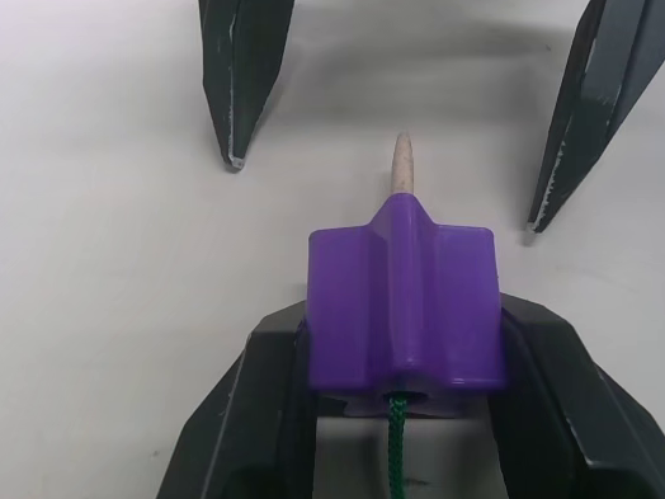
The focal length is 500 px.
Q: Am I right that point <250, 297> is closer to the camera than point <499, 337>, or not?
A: no
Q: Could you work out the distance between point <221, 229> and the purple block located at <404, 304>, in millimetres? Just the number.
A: 59
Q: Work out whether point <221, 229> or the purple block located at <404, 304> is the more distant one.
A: point <221, 229>
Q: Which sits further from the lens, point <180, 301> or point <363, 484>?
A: point <180, 301>
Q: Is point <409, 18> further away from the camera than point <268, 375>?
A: yes
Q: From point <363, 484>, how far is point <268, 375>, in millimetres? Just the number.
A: 33
